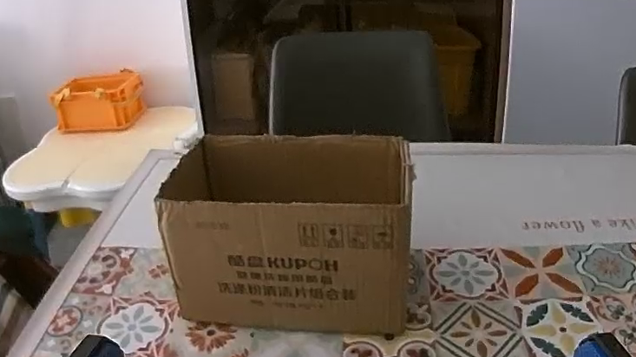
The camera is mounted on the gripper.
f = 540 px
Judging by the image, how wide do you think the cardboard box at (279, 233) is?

around 22.7 cm

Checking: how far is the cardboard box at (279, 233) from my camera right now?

around 46.3 cm

